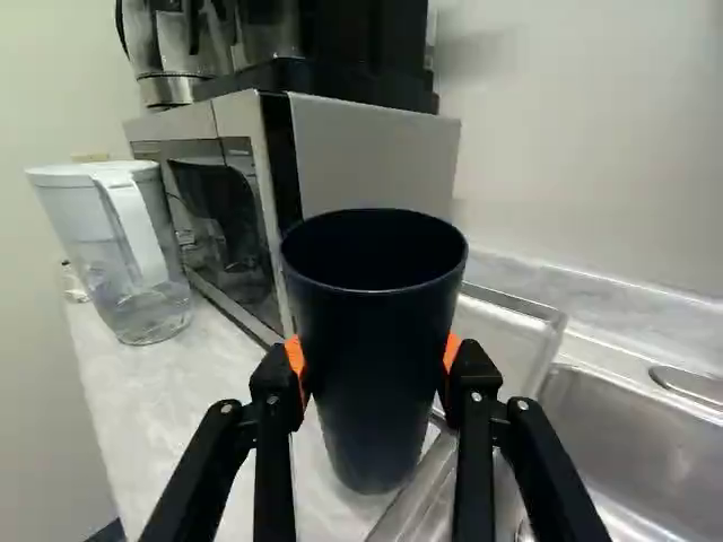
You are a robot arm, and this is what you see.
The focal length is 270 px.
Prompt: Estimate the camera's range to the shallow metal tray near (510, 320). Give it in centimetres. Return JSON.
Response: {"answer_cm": 48.8}

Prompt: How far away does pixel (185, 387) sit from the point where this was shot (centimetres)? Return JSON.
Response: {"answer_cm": 35.3}

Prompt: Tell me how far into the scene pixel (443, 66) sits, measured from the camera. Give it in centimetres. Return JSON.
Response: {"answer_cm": 50.6}

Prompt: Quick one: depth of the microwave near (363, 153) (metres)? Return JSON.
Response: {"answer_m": 0.307}

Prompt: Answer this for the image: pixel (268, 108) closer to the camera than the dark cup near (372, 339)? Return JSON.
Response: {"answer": false}

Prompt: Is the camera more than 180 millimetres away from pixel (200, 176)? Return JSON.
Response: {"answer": true}

